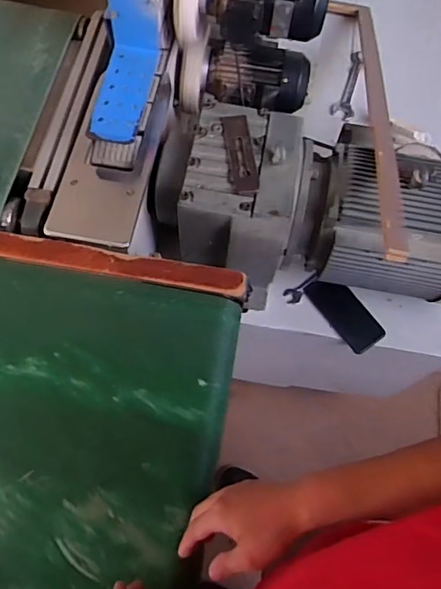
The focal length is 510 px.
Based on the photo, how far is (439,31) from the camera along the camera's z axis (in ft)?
5.750

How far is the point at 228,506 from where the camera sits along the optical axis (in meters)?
0.518

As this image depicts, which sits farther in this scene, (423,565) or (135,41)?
(135,41)

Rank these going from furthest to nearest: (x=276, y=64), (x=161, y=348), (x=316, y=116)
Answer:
(x=316, y=116) → (x=276, y=64) → (x=161, y=348)

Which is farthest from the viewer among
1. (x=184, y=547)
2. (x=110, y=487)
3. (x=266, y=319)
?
(x=266, y=319)

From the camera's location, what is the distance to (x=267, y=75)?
3.489ft

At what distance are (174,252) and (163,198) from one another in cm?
19.8

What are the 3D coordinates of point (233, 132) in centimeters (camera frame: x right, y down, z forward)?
(2.4, -29.8, 93.2)

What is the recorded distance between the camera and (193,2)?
0.877 m

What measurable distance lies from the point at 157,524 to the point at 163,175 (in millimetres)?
586

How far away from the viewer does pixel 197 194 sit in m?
0.870

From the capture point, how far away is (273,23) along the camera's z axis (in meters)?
0.890

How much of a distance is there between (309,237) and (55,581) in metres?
0.694

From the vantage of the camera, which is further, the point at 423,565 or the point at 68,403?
the point at 68,403

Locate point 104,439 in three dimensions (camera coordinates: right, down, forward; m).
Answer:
(-0.153, 0.191, 0.681)

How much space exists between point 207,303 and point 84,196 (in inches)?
10.94

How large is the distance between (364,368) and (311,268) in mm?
882

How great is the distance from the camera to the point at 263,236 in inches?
35.92

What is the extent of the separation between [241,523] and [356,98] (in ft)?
4.478

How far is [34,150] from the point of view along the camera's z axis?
0.864 metres

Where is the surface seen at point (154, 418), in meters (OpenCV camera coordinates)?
(-0.090, 0.168, 0.699)

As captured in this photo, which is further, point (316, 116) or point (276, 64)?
point (316, 116)

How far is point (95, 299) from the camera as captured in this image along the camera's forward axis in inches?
29.99
